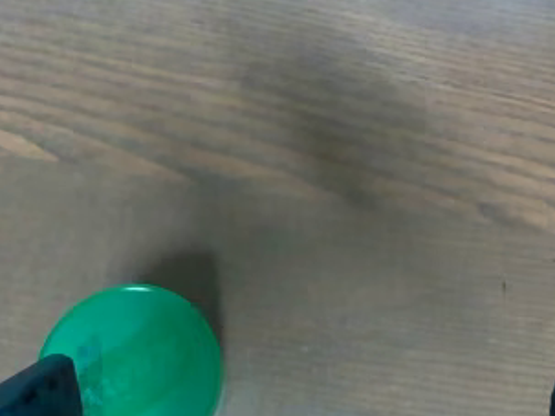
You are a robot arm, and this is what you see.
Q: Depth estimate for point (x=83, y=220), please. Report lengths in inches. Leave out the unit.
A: 12.6
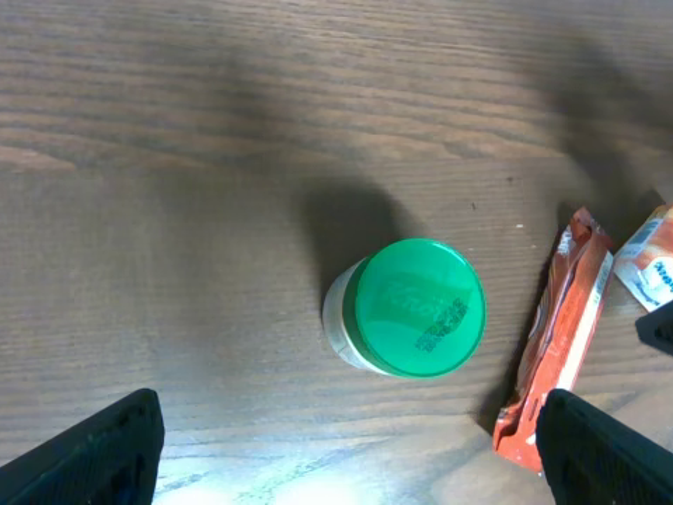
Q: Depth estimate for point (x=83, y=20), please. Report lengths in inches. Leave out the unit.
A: 11.3
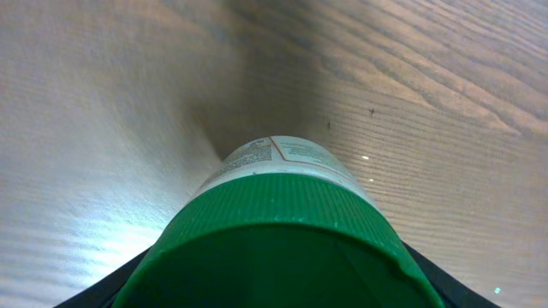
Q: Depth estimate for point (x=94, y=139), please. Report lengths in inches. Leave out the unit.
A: 6.2
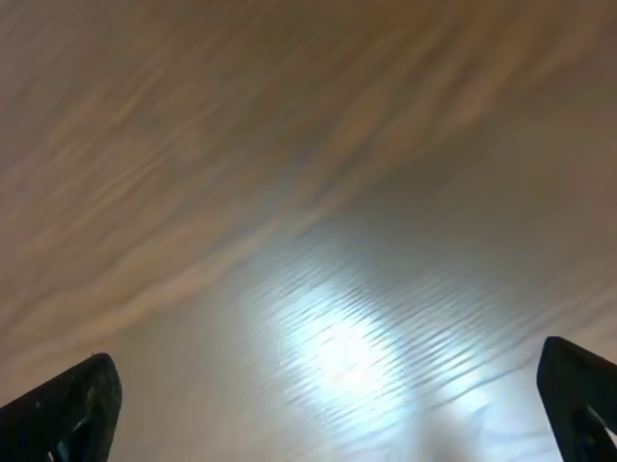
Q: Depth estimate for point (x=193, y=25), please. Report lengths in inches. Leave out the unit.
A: 9.1
